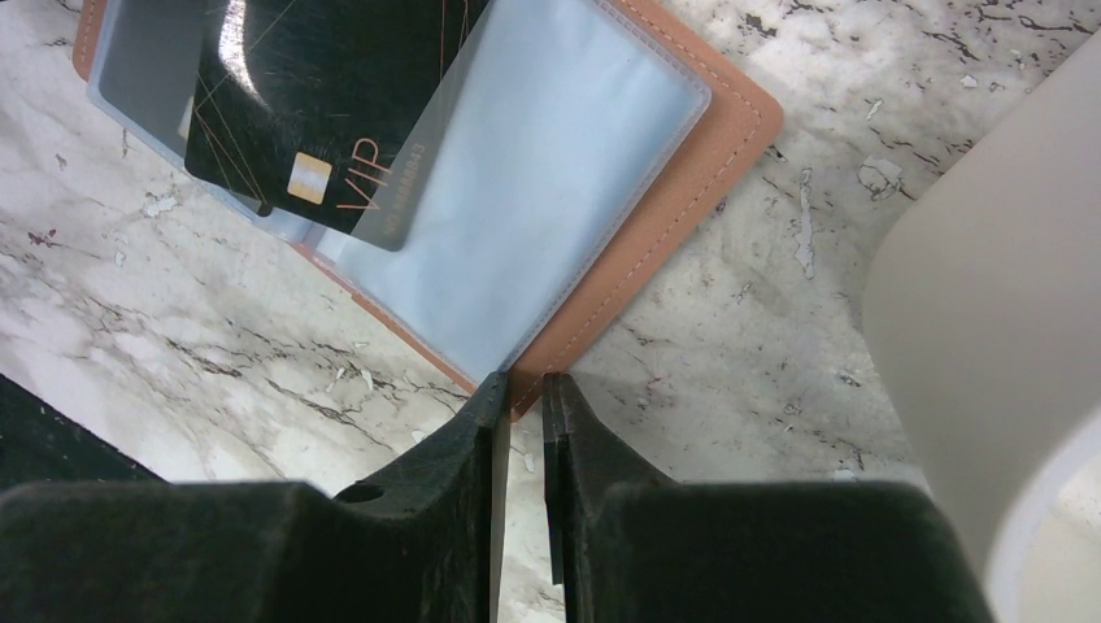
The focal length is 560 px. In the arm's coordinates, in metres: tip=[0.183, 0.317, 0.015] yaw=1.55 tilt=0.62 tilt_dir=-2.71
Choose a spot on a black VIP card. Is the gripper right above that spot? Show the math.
Black VIP card: pixel (326, 105)
Spot straight below the gripper: (531, 381)
Offset right in the picture: about -0.045 m
Offset up in the picture: about 0.070 m
Picture right, in the arm's axes = (cos(yaw), sin(yaw)) = (cos(1.55), sin(1.55)) = (0.021, 1.000)
Picture up, in the arm's axes = (-sin(yaw), cos(yaw)) = (-1.000, 0.021)
Move = offset right * picture right + offset up * picture up = -0.045 * (0.021, 1.000) + 0.070 * (-1.000, 0.021) = (-0.071, -0.044) m
Goal = tip + move = (0.183, 0.317) + (-0.071, -0.044) = (0.112, 0.273) m
Length of the move = sqrt((-0.071)^2 + (-0.044)^2) = 0.084 m
Lined up (within 0.02 m)? 0.084 >= 0.02, so no
